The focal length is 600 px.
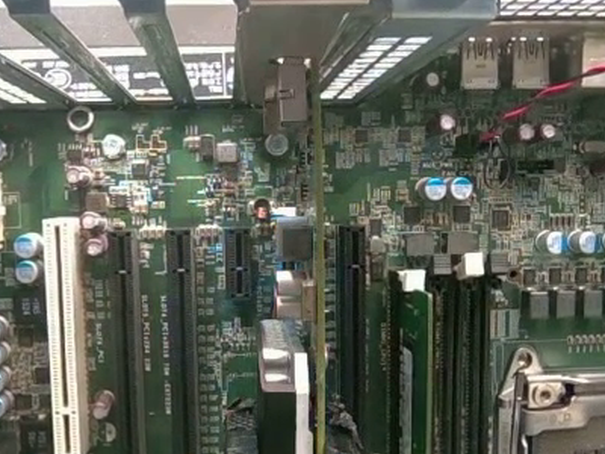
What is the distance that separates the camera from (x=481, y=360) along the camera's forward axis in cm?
22.7

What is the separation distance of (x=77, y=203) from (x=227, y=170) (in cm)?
5.5

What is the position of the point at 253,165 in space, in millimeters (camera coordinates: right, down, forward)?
(-18, -22, 216)

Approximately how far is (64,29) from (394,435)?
17.8 cm

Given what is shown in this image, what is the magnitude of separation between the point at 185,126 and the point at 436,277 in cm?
10.4

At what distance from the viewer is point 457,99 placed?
0.724 ft

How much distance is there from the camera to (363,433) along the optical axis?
0.222 m

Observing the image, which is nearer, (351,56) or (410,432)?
(351,56)

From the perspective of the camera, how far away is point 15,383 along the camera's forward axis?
0.208m

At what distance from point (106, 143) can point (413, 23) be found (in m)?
0.130

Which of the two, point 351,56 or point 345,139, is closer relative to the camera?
point 351,56

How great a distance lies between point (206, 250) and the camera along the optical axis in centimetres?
21.6

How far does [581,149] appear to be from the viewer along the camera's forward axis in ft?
0.750

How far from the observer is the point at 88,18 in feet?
0.370

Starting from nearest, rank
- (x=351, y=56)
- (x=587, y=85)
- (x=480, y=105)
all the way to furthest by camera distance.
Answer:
(x=351, y=56)
(x=587, y=85)
(x=480, y=105)

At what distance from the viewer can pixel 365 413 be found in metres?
0.222

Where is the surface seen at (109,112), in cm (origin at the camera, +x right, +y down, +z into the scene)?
(-6.9, -4.1, 20.9)

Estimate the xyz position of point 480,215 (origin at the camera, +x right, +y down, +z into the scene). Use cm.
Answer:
(6.5, -0.4, 22.6)

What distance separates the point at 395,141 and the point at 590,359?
0.113m

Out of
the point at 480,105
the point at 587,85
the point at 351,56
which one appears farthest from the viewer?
the point at 480,105

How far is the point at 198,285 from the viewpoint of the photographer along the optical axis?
8.50 inches

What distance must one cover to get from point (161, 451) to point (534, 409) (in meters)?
0.142

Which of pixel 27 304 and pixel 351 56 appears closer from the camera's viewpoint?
pixel 351 56
